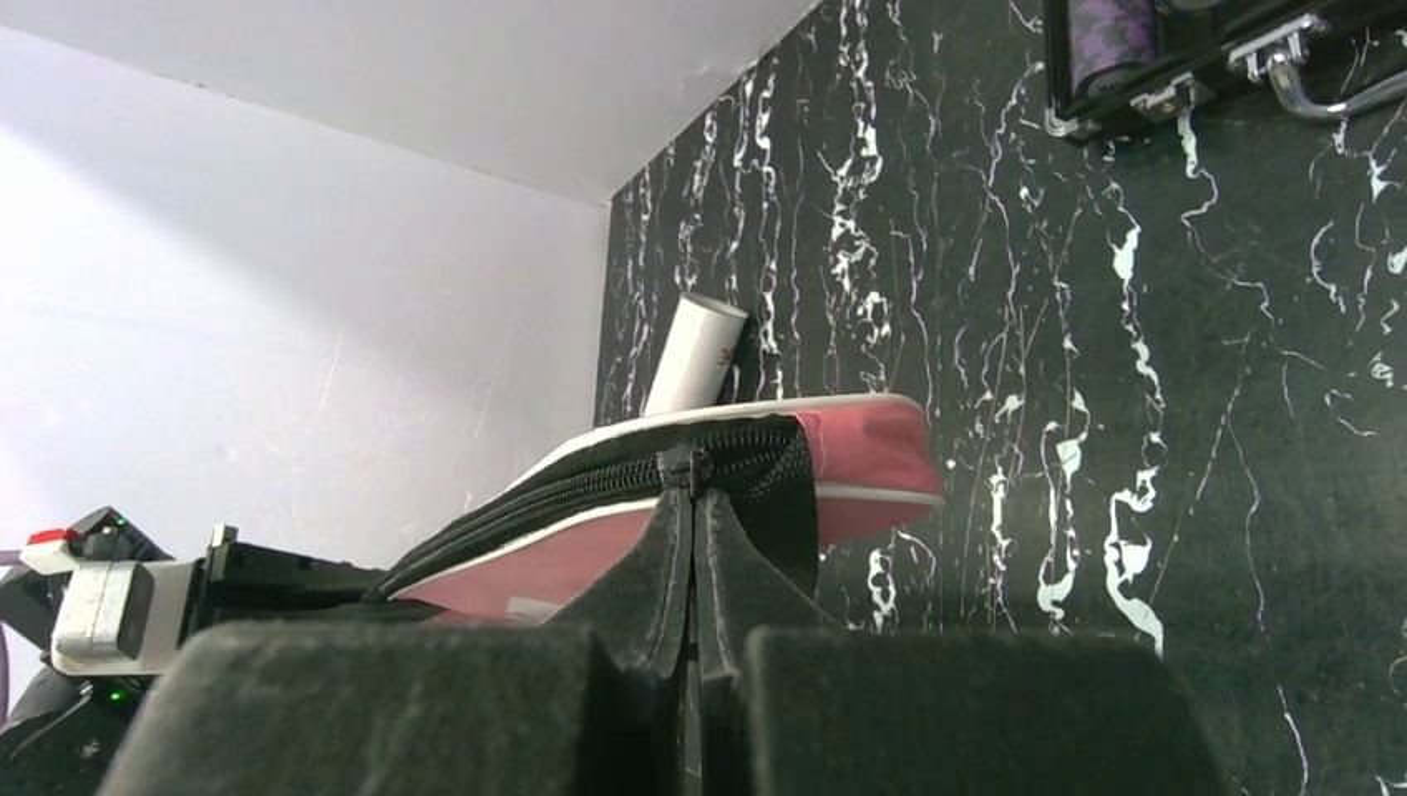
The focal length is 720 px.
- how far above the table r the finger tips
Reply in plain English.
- The drop is 29.0 centimetres.
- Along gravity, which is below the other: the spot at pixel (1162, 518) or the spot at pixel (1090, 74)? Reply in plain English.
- It's the spot at pixel (1162, 518).
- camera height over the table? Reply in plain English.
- It's 36.7 centimetres up.
